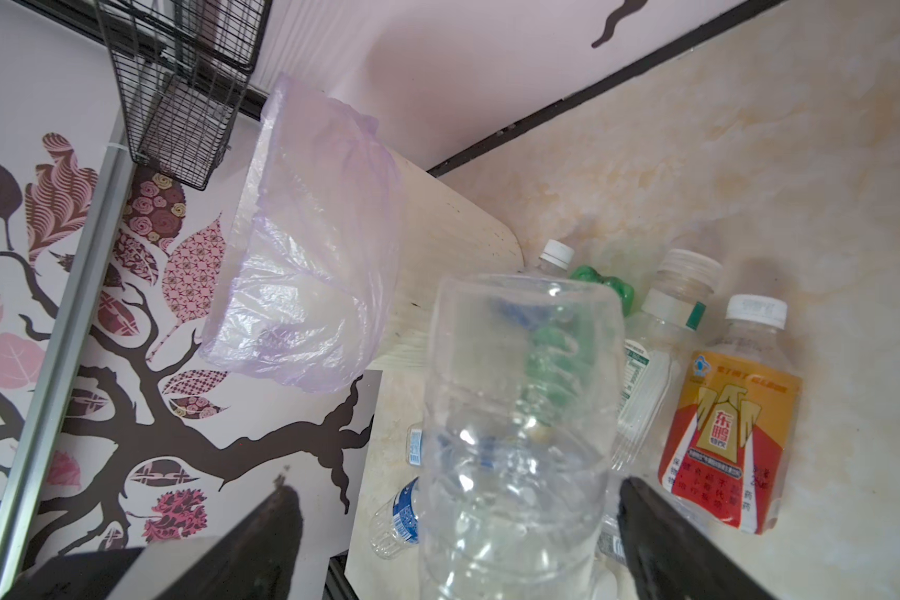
> what depth is the bottle at <722, 467> at
Reply in plain English.
8.2 inches or so.
> How big is the bottle at <722, 467> along its longest side? Reply in plain English.
close to 5.1 inches
